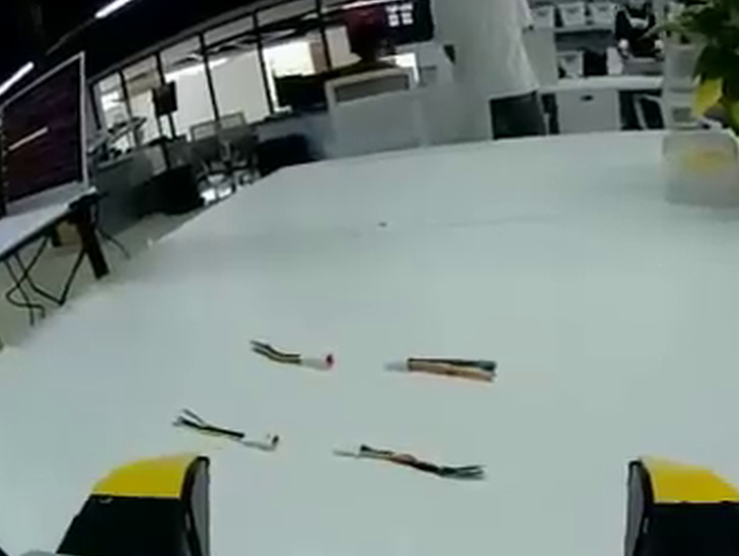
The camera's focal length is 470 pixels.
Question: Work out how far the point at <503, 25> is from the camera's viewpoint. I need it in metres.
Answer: That's 2.30 m.

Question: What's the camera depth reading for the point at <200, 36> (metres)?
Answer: Roughly 5.15 m.

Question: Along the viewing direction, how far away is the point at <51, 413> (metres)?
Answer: Close to 0.38 m.

